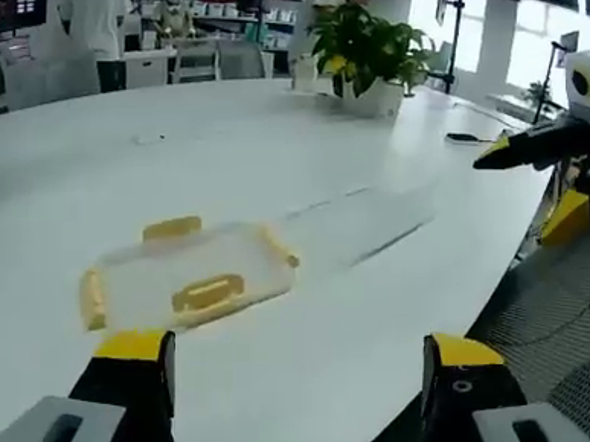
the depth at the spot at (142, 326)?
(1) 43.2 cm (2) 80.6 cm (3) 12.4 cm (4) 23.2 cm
(4) 23.2 cm
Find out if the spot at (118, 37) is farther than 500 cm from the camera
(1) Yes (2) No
(2) No
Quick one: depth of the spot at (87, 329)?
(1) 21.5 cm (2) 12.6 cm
(1) 21.5 cm
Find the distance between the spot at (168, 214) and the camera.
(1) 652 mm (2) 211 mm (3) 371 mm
(3) 371 mm
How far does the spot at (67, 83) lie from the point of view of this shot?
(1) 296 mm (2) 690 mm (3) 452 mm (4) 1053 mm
(4) 1053 mm
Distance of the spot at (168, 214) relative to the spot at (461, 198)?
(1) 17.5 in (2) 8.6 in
(1) 17.5 in
